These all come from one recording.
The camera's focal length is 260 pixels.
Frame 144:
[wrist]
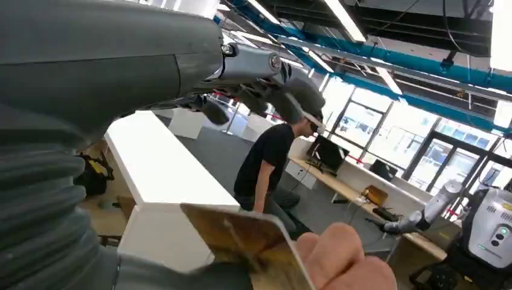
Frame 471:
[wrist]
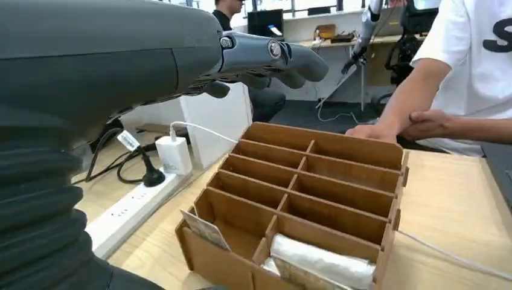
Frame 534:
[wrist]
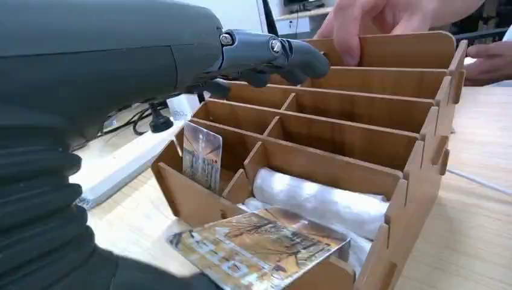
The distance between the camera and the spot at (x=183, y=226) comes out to 0.9 ft.
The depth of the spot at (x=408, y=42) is 0.6 ft.
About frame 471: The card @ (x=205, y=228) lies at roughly 0.8 ft from the camera.
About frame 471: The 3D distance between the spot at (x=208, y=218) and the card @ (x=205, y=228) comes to 0.2 ft.
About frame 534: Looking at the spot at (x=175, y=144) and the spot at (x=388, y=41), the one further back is the spot at (x=175, y=144).
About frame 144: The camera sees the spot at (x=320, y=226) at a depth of 9.2 ft.
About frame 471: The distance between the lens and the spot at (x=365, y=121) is 8.0 ft.
